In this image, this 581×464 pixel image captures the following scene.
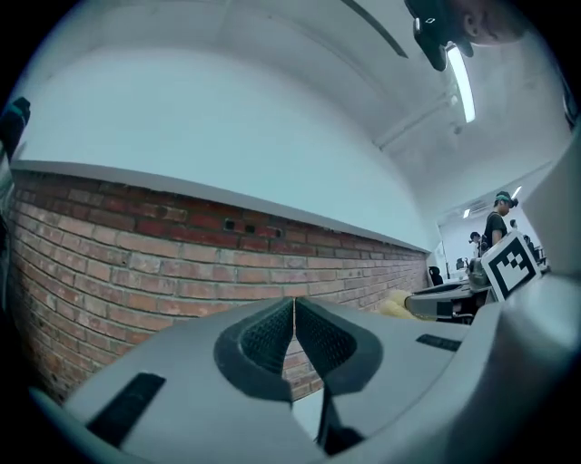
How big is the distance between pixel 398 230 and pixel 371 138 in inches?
55.15

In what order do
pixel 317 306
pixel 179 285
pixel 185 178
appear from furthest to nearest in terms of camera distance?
1. pixel 179 285
2. pixel 185 178
3. pixel 317 306

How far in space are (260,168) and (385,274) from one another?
1130 mm

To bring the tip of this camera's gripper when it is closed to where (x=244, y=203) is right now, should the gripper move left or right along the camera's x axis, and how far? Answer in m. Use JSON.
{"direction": "left", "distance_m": 0.163}

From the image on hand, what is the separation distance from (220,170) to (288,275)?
0.44 meters

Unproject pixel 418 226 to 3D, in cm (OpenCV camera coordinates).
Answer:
(191.1, -6.5, 163.0)

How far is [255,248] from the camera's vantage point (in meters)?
0.49

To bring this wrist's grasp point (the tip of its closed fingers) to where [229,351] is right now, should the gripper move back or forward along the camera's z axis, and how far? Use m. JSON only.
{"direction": "back", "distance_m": 0.065}

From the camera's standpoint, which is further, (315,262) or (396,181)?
(396,181)

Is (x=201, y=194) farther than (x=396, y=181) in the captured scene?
No

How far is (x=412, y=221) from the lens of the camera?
4.612ft

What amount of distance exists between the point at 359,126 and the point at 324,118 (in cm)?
89.7

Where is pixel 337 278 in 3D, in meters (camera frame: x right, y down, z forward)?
(0.231, 0.247, 0.658)

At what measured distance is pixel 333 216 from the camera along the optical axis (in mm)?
561

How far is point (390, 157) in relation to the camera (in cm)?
186.4

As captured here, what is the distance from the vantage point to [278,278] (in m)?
0.51

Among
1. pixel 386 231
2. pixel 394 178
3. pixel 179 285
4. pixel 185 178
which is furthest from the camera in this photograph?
pixel 394 178

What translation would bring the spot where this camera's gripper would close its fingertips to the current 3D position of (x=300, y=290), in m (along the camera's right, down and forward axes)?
(0.025, 0.194, 0.426)

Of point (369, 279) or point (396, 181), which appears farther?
point (396, 181)

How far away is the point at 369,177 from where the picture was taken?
0.94m

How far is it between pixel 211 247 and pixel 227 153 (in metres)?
0.31

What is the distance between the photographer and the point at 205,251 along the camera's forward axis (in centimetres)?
40.2

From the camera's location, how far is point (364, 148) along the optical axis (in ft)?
3.74

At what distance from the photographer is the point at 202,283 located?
1.215 feet

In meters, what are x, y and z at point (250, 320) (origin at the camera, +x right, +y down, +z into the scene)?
(-0.025, 0.053, 0.070)

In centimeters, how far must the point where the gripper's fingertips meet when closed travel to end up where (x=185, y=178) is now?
40.1

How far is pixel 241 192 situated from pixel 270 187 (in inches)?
4.06
